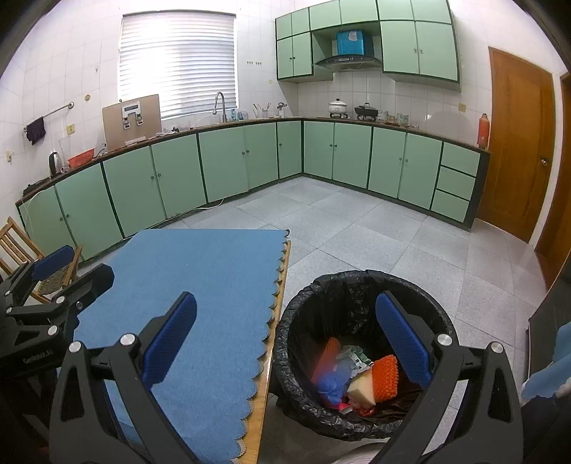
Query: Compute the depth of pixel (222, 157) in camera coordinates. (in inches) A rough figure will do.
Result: Depth: 76 in.
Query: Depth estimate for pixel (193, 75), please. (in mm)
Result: 1759 mm.
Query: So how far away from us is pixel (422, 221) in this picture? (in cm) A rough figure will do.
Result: Pixel (422, 221) sits about 172 cm away.
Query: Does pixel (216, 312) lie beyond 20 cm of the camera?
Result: yes
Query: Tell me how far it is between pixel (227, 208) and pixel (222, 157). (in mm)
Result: It comes to 493 mm.
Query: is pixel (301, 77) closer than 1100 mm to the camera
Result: no
